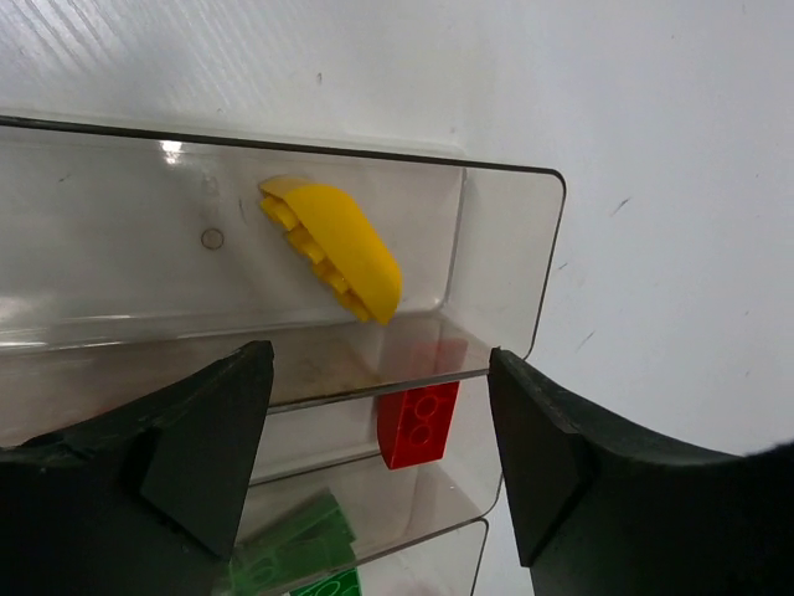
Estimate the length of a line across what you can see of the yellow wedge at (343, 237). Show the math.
Physical span ≈ 2.5 cm
Edges: (311, 264), (366, 218)
Span in pixels = √((366 − 311)² + (264 − 218)²) = 72 px
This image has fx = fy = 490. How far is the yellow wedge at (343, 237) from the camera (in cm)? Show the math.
Depth = focal length × physical span ÷ span in pixels = 490 × 2.5 ÷ 72 = 17.0 cm
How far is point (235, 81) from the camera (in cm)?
16.7
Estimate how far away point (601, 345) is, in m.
0.33
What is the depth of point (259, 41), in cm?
16.7
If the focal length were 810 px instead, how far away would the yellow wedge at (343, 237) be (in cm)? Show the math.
Depth = focal length × physical span ÷ span in pixels = 810 × 2.5 ÷ 72 = 28.1 cm
